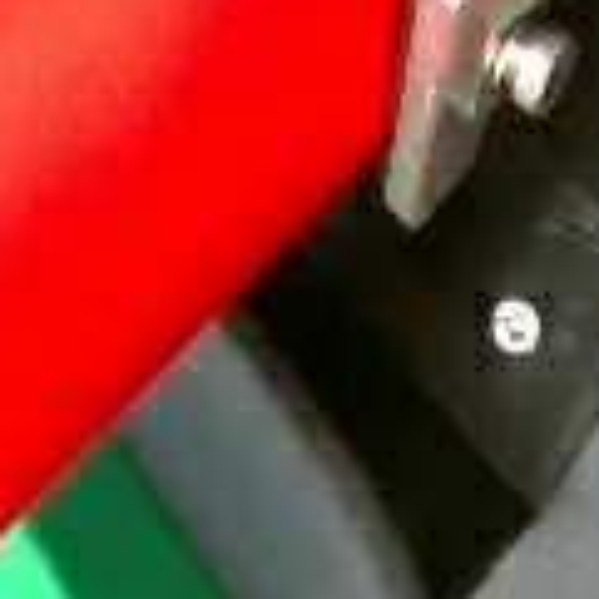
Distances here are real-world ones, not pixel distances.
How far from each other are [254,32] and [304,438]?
0.232 ft

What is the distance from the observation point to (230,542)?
240 mm

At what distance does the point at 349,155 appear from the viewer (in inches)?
5.10

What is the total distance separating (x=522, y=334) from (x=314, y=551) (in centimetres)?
7.9

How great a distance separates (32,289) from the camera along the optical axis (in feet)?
0.314

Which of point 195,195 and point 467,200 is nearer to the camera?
point 195,195

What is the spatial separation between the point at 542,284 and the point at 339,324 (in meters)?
0.049

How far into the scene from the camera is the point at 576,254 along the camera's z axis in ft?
0.593

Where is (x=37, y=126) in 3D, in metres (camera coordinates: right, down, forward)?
(-0.034, -0.017, 0.097)

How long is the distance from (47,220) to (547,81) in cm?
7.3

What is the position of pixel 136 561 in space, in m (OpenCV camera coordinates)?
(-0.048, 0.057, 0.230)

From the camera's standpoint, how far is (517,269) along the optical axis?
0.188 metres

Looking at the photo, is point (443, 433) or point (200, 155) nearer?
point (200, 155)

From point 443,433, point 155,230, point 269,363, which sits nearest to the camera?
point 155,230

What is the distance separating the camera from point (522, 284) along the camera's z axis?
0.187 m

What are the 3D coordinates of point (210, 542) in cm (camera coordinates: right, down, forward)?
(-2.8, 5.6, 24.4)

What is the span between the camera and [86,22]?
0.102 m

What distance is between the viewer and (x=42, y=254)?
96 mm

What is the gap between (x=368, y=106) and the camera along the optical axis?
12.7 centimetres

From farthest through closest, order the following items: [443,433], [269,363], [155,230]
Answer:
[443,433] → [269,363] → [155,230]

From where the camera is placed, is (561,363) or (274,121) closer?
(274,121)

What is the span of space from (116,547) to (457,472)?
106 millimetres

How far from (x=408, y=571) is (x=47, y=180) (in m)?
0.081
